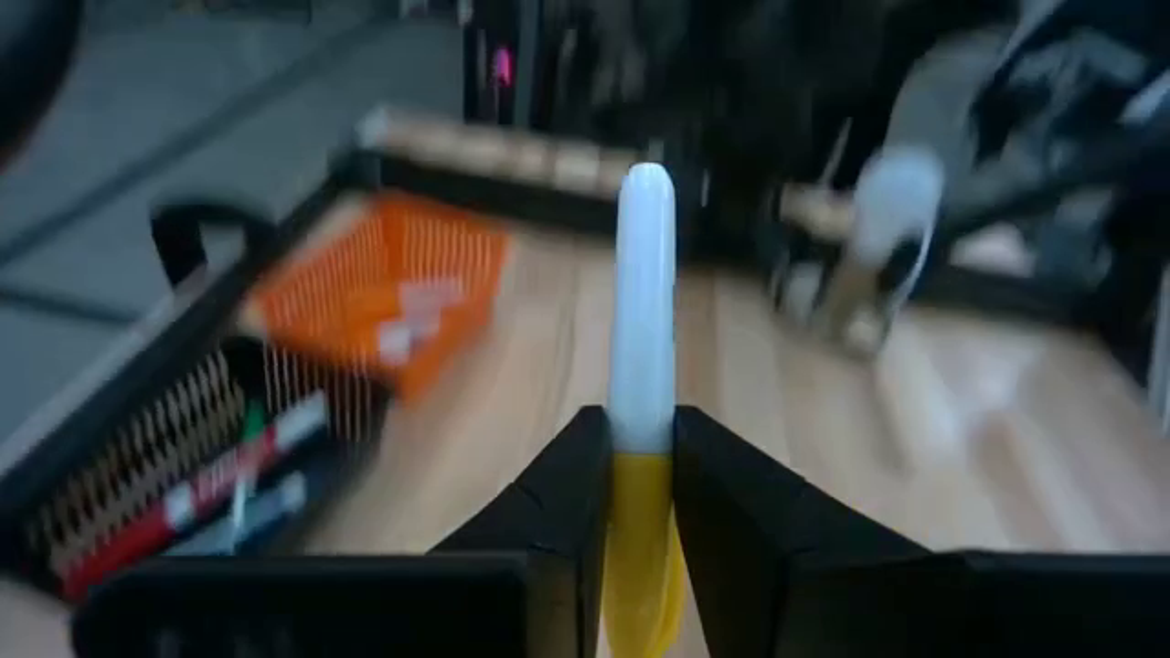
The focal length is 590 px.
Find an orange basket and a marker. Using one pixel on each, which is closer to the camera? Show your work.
Orange basket: at (379, 304), depth ~ 45.2 cm
Marker: at (644, 551), depth ~ 9.9 cm
Depths: 9.9 < 45.2
Answer: marker
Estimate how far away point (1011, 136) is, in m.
2.173
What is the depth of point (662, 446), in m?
0.100
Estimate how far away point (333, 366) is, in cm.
33.4
